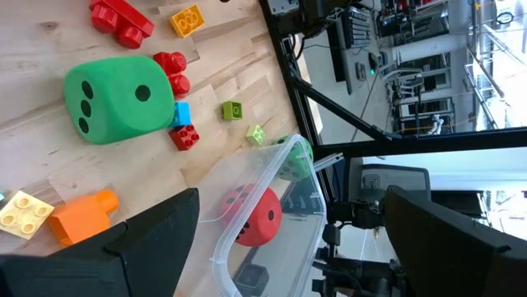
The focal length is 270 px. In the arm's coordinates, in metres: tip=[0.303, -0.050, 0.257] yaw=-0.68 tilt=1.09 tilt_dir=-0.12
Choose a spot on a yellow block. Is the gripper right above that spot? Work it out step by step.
Yellow block: pixel (25, 213)
Where the gripper would land: (35, 192)
Offset right in the picture ≈ -0.011 m
Offset up in the picture ≈ -0.018 m
Picture right, in the arm's axes = (cos(yaw), sin(yaw)) = (cos(-0.68), sin(-0.68)) = (0.778, -0.629)
Picture up, in the arm's axes = (-sin(yaw), cos(yaw)) = (0.629, 0.778)
Move = offset right × picture right + offset up × picture up = -0.011 × (0.778, -0.629) + (-0.018) × (0.629, 0.778) = (-0.020, -0.007) m
Target = tip + move = (0.303, -0.050) + (-0.020, -0.007) = (0.283, -0.057) m
Distance to move = √((-0.020)² + (-0.007)²) = 0.021 m
Lined up (within 0.02 m)? 0.021 ≥ 0.02, so no
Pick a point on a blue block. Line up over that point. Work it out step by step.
Blue block: pixel (182, 107)
Where the gripper would land: (35, 192)
Offset right in the picture ≈ 0.144 m
Offset up in the picture ≈ 0.115 m
Picture right, in the arm's axes = (cos(yaw), sin(yaw)) = (cos(-0.68), sin(-0.68)) = (0.778, -0.629)
Picture up, in the arm's axes = (-sin(yaw), cos(yaw)) = (0.629, 0.778)
Move = offset right × picture right + offset up × picture up = 0.144 × (0.778, -0.629) + 0.115 × (0.629, 0.778) = (0.184, -0.001) m
Target = tip + move = (0.303, -0.050) + (0.184, -0.001) = (0.487, -0.051) m
Distance to move = √(0.184² + (-0.001)²) = 0.184 m
Lined up before the move (within 0.02 m)? 0.184 ≥ 0.02, so no
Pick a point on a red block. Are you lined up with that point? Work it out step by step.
Red block: pixel (184, 134)
Where the gripper would land: (35, 192)
Offset right in the picture ≈ 0.157 m
Offset up in the picture ≈ 0.081 m
Picture right, in the arm's axes = (cos(yaw), sin(yaw)) = (cos(-0.68), sin(-0.68)) = (0.778, -0.629)
Picture up, in the arm's axes = (-sin(yaw), cos(yaw)) = (0.629, 0.778)
Move = offset right × picture right + offset up × picture up = 0.157 × (0.778, -0.629) + 0.081 × (0.629, 0.778) = (0.173, -0.036) m
Target = tip + move = (0.303, -0.050) + (0.173, -0.036) = (0.476, -0.086) m
Distance to move = √(0.173² + (-0.036)²) = 0.177 m
Lined up (within 0.02 m)? 0.177 ≥ 0.02, so no
